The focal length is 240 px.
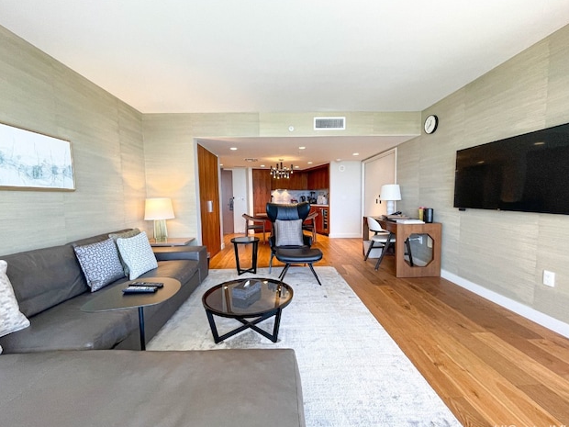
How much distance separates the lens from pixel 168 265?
257 cm

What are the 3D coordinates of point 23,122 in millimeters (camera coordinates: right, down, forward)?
(-2072, -720, 1896)

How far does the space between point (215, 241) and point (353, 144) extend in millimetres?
3326

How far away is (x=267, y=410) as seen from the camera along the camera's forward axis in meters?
0.83

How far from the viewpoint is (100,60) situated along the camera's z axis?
2.25 m

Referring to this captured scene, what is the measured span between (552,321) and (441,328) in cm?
92

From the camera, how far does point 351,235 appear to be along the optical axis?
6659 mm

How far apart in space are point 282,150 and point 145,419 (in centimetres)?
448

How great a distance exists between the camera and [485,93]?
2.65m

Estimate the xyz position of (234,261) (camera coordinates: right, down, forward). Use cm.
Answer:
(-93, 89, 441)

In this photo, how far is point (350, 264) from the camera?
4042mm

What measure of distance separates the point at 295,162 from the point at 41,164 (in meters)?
5.28

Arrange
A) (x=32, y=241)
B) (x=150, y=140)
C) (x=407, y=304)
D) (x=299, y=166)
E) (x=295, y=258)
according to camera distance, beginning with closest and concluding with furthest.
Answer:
(x=32, y=241)
(x=407, y=304)
(x=295, y=258)
(x=150, y=140)
(x=299, y=166)

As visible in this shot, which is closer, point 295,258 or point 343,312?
point 343,312

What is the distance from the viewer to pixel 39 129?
6.64 ft

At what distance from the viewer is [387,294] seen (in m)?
2.82

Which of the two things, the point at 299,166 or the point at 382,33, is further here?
the point at 299,166

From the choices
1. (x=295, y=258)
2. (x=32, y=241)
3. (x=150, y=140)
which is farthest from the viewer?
(x=150, y=140)

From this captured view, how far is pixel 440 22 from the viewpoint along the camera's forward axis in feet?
5.96

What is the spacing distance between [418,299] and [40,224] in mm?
3727

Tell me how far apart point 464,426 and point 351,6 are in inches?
102

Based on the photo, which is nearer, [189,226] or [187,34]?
[187,34]

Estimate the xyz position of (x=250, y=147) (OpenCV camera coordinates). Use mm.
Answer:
(-656, -1258, 4535)
